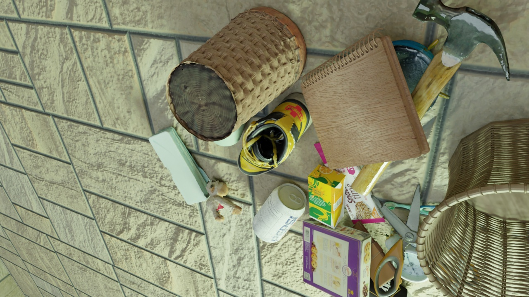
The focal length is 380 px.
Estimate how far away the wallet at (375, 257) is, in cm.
75.9
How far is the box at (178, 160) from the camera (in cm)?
91.5
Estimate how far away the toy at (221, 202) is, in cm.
91.0
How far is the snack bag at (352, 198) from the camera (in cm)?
72.6
